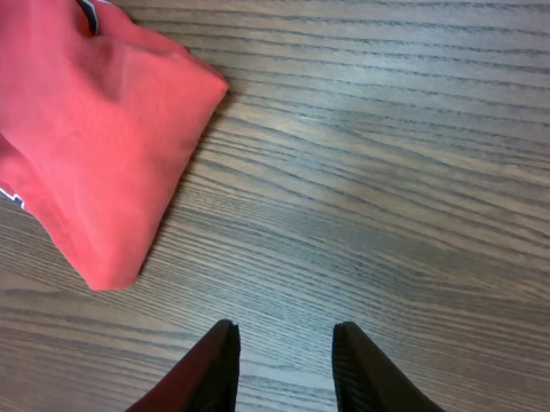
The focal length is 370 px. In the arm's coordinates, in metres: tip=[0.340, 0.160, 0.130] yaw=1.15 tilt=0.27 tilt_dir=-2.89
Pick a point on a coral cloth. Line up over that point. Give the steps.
Coral cloth: at (70, 101)
Going straight down, the gripper lands at: (324, 213)
Offset right in the image ≈ -0.159 m
Offset up in the image ≈ 0.068 m
Image right, in the arm's axes = (cos(yaw), sin(yaw)) = (cos(1.15), sin(1.15)) = (0.408, 0.913)
Image up, in the arm's axes = (-sin(yaw), cos(yaw)) = (-0.913, 0.408)
Move = offset right × image right + offset up × image up = -0.159 × (0.408, 0.913) + 0.068 × (-0.913, 0.408) = (-0.127, -0.117) m
New position = tip + move = (0.340, 0.160) + (-0.127, -0.117) = (0.213, 0.043) m
Length of the move = √((-0.127)² + (-0.117)²) = 0.173 m
Already lined up (within 0.02 m)? 0.173 ≥ 0.02, so no
